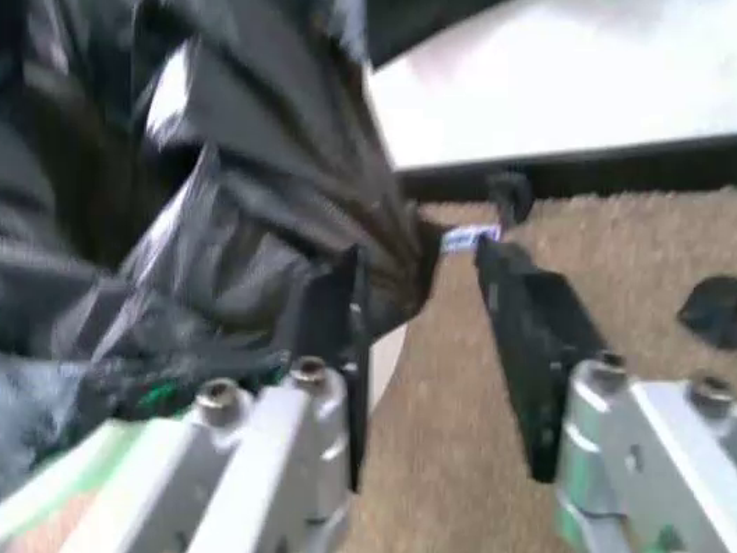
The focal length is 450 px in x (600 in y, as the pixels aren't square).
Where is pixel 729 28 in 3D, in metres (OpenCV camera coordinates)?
(0.302, -0.155, 0.369)

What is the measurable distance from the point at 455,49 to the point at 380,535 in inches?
15.47

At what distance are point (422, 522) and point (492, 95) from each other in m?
0.353

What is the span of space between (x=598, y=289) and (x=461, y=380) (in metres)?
0.162

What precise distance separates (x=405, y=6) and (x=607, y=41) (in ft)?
0.633

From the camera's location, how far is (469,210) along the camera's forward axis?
623mm

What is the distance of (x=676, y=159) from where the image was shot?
1.500ft

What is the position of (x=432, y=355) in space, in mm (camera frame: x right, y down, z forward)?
(76, 70, 543)

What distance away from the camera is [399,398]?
536mm

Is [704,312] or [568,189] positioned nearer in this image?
[704,312]

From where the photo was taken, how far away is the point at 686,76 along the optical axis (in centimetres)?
40.6

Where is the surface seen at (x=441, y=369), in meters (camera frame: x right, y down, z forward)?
(0.085, 0.081, 0.528)

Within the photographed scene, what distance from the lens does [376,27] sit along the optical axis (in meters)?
0.461

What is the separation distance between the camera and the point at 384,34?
0.464 meters

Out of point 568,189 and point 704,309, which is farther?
point 568,189

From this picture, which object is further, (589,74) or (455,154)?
(455,154)

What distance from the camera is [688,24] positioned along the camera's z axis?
380 millimetres

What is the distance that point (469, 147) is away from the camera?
0.573 m

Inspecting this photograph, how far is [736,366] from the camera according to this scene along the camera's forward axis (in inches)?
14.58

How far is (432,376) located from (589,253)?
205 mm

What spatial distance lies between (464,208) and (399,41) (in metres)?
0.222
